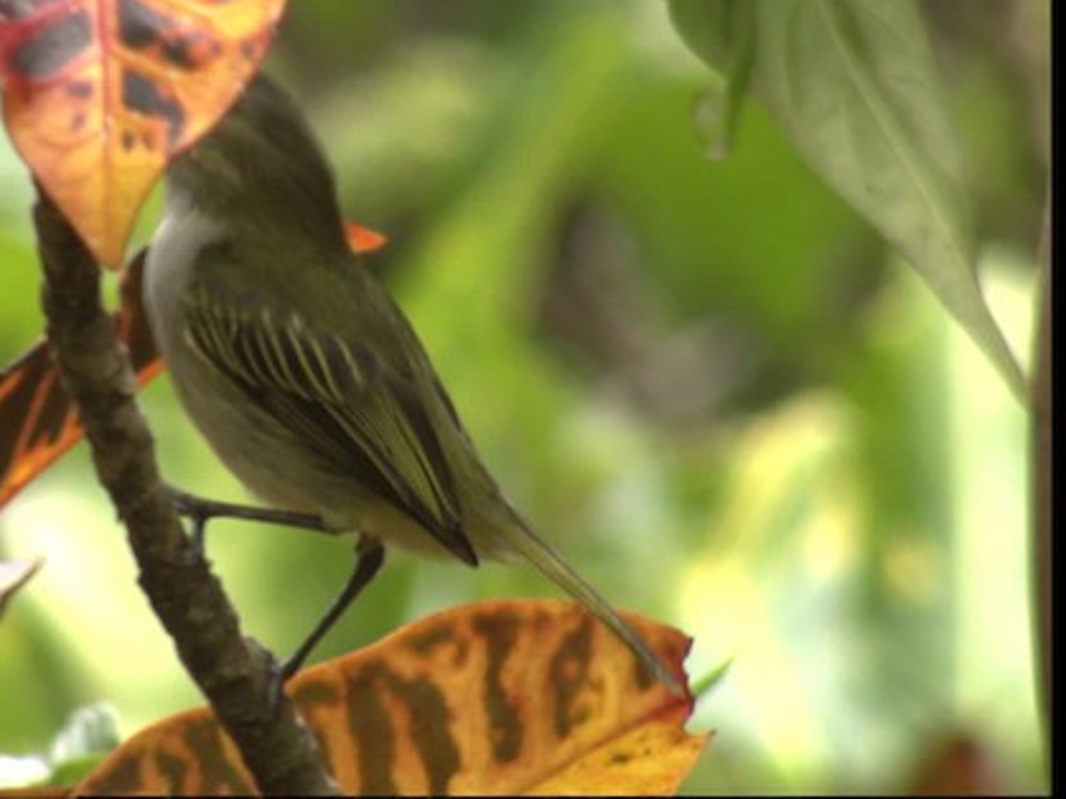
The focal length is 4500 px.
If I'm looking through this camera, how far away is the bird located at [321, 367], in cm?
64.7 centimetres
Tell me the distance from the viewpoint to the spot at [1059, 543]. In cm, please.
49.2 centimetres
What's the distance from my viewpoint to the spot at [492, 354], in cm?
79.0 centimetres
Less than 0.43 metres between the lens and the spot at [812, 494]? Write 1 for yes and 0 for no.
0
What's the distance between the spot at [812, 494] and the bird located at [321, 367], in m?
0.153 metres
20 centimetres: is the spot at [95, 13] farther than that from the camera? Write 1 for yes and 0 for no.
1
